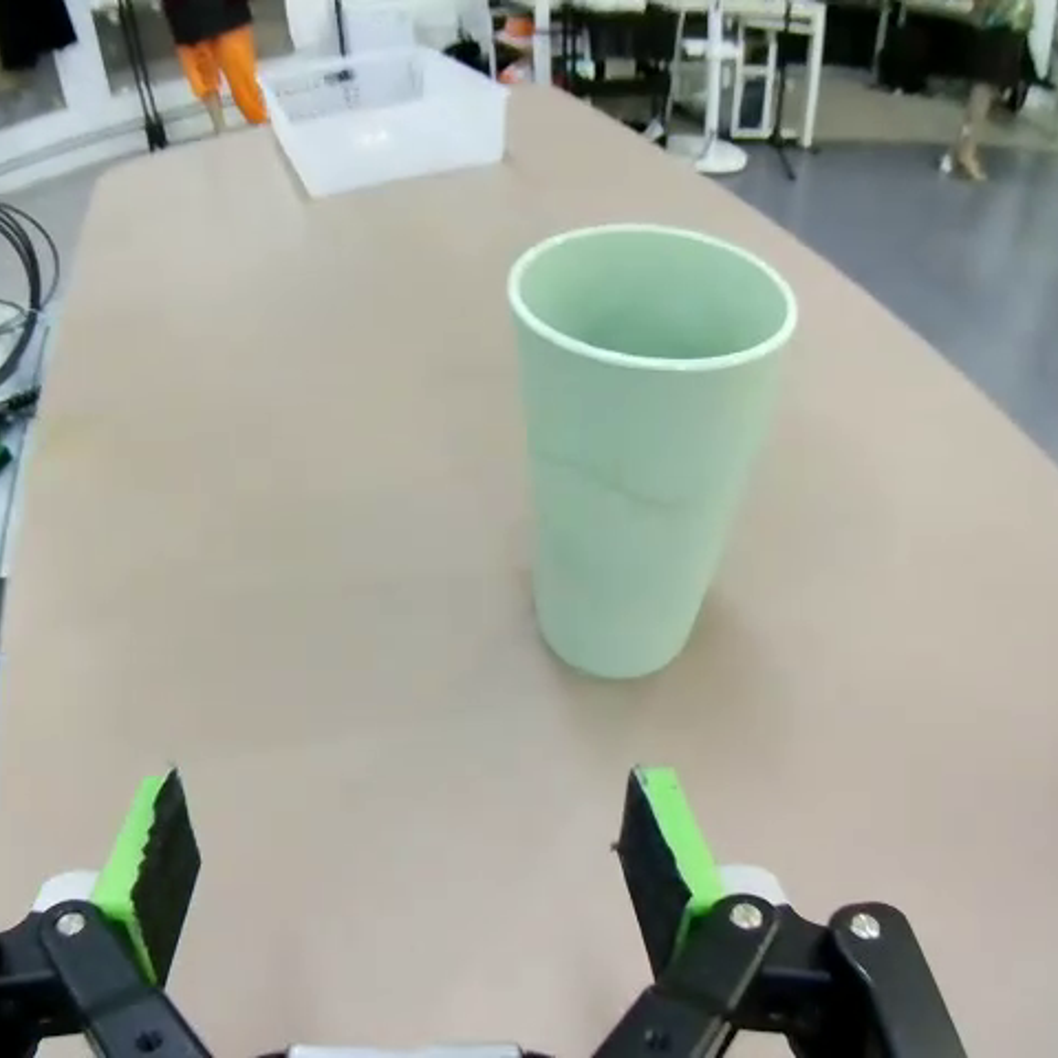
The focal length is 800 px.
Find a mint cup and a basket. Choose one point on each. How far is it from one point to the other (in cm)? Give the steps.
Mint cup: at (655, 329), depth ≈ 26.5 cm
Basket: at (371, 120), depth ≈ 64.7 cm
Offset in the image plane ≈ 33.7 cm
Depth offset = 64.7 − 26.5 = 38.2 cm
Total distance = √(offset in the image plane² + depth offset²) = √(33.7² + 38.2²) = 50.9 cm
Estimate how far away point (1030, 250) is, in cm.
228.1
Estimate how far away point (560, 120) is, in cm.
80.3
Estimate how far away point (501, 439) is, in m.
0.422
